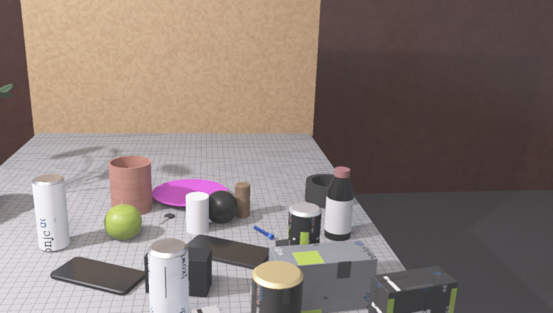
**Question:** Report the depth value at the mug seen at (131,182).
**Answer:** 109.8 cm

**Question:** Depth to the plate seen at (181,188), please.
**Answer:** 126.7 cm

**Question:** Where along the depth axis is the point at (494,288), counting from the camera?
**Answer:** 264.5 cm

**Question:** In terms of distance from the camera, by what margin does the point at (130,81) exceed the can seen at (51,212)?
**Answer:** 76.1 cm

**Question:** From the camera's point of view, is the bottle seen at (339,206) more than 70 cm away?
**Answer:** Yes

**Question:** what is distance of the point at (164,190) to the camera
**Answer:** 124.0 cm

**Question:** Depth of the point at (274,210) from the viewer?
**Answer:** 117.7 cm

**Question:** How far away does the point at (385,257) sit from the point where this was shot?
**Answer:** 98.7 cm

